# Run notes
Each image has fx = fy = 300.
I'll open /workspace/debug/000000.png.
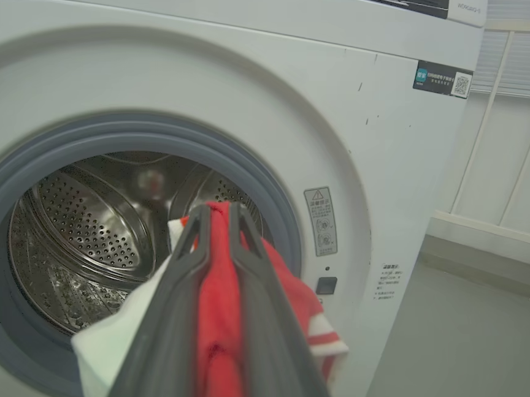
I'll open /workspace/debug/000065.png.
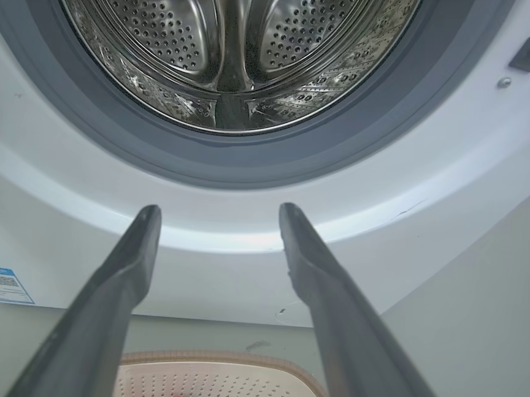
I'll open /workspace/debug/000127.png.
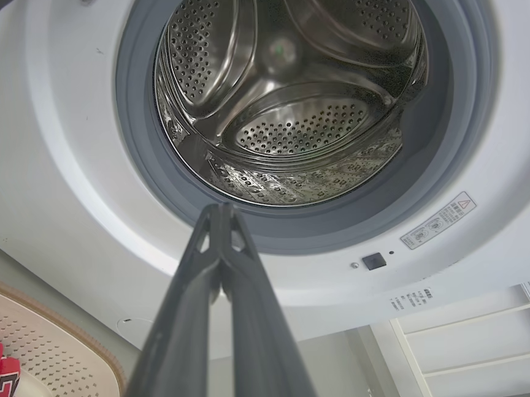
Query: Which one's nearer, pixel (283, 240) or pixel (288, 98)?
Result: pixel (283, 240)
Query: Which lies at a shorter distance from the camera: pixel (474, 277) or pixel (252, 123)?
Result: pixel (474, 277)
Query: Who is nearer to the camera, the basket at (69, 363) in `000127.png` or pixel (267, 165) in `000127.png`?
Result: the basket at (69, 363) in `000127.png`
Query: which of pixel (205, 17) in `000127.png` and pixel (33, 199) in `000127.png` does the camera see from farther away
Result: pixel (205, 17) in `000127.png`
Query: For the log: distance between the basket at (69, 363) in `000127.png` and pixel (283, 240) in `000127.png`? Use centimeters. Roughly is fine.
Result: about 33 cm
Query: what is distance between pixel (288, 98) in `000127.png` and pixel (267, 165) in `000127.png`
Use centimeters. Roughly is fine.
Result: about 16 cm
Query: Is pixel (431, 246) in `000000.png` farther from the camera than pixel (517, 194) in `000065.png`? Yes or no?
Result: yes
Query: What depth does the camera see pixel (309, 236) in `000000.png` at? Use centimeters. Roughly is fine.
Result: about 33 cm
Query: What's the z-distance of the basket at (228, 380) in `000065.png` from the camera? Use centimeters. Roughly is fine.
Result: about 37 cm
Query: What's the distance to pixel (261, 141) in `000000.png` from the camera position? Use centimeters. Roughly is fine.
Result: about 28 cm
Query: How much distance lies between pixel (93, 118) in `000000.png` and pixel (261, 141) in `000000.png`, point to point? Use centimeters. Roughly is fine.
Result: about 14 cm
